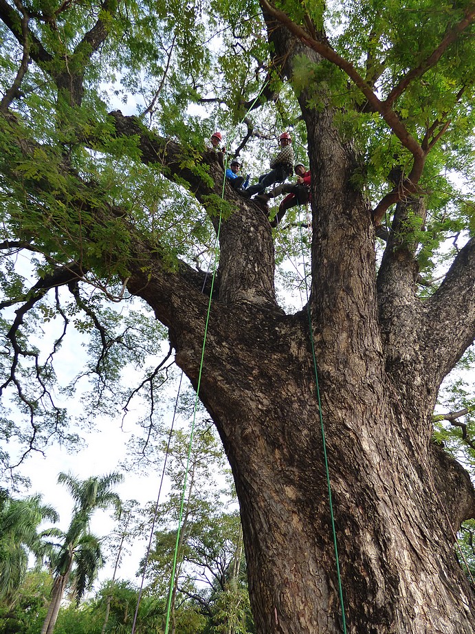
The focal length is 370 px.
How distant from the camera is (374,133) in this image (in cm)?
258

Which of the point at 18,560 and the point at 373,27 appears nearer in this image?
the point at 373,27

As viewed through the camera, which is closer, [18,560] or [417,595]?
[417,595]

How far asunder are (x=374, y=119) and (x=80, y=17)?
10.5 feet

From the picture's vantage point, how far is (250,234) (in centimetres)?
321

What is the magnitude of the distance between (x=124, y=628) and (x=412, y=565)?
11.1 m

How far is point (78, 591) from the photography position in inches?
453

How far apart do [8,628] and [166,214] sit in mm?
18704

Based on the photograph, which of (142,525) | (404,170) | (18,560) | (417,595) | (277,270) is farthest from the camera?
(18,560)

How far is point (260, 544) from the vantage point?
1689 millimetres

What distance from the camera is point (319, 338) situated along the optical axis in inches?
87.4

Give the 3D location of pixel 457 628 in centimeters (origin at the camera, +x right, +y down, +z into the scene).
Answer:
(83, 118, 140)

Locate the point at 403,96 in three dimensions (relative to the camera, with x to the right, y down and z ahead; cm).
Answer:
(106, -141, 236)

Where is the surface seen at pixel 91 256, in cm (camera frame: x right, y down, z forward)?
(-96, -39, 242)

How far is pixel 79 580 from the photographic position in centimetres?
1140

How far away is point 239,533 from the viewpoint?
31.3 feet

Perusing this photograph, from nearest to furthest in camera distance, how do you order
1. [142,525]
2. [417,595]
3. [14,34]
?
[417,595]
[14,34]
[142,525]

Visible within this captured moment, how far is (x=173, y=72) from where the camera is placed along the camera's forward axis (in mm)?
3846

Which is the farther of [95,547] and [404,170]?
[95,547]

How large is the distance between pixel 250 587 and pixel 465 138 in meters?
3.56

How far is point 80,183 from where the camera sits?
2279 millimetres

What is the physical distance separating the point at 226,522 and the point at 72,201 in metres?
9.17

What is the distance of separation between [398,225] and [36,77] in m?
3.10
